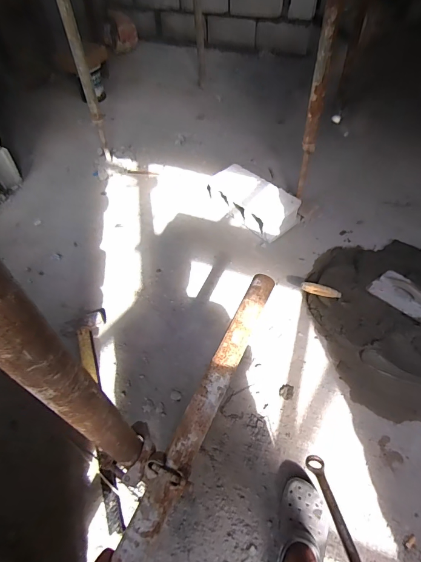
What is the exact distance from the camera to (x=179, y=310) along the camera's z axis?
1262 mm

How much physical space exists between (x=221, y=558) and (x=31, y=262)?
1.200m

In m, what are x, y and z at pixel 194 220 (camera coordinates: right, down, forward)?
(-0.072, -0.272, 1.551)

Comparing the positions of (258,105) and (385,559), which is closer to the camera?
(385,559)

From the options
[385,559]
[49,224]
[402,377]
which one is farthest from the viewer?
[49,224]

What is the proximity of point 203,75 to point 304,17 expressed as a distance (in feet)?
2.604

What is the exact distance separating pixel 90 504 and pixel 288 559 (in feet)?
1.656

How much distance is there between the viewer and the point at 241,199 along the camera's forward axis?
149.1 cm

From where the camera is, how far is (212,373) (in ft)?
1.981

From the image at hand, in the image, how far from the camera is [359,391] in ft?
3.470

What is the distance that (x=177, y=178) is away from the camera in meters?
1.711

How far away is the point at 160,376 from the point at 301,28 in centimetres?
247.6

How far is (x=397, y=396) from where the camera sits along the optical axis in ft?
3.405

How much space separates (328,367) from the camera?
1.107 meters

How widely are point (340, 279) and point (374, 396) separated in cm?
43.3

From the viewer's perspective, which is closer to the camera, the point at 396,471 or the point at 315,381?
the point at 396,471

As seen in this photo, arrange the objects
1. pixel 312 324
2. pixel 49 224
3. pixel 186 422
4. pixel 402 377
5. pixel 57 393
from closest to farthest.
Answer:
pixel 57 393 < pixel 186 422 < pixel 402 377 < pixel 312 324 < pixel 49 224

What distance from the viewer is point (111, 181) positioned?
5.664 ft

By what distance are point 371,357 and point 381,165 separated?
1.058 metres

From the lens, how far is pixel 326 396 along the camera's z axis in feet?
3.440

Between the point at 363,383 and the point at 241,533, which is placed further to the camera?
the point at 363,383

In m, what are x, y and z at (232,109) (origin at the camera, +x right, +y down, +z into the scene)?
(0.129, -1.012, 2.029)

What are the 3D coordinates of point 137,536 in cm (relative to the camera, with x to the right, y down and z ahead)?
(-10.4, 36.4, 48.3)
